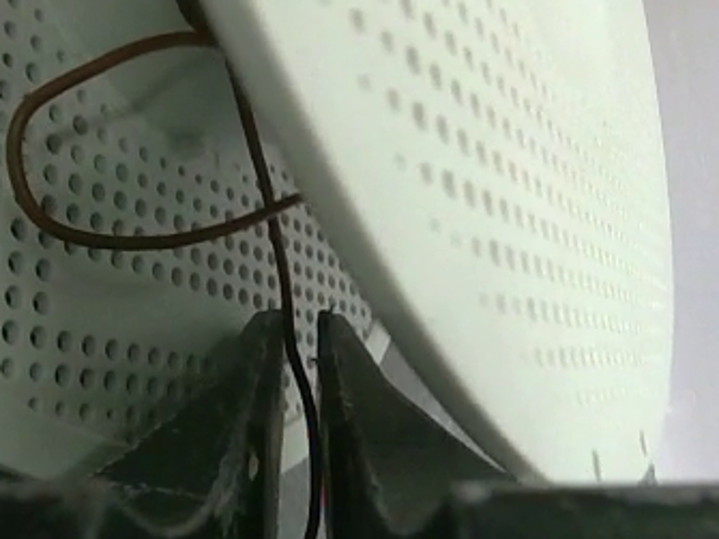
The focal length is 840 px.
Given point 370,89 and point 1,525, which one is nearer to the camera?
point 1,525

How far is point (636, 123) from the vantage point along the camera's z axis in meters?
0.168

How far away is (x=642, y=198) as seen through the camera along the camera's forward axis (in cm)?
15.8

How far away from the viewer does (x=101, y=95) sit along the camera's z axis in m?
0.131

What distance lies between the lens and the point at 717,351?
1.489 ft

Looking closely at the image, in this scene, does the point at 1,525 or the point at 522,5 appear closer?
the point at 1,525

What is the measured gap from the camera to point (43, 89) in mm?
117

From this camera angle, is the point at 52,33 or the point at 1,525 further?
the point at 52,33

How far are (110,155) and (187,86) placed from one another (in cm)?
2.3

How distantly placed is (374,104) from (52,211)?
0.071 meters

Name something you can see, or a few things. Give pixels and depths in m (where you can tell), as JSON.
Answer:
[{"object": "cables", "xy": [16, 149]}, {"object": "white spool", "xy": [486, 37], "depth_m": 0.092}]

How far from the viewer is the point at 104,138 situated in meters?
0.130

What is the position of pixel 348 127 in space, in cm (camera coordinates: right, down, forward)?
(-0.1, -1.0, 6.0)

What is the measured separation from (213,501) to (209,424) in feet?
0.075

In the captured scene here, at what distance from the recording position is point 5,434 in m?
0.107

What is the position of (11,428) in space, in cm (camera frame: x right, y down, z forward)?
(-4.6, 2.1, 10.8)

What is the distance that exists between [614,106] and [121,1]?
8.8 cm

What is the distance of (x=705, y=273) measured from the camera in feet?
1.446
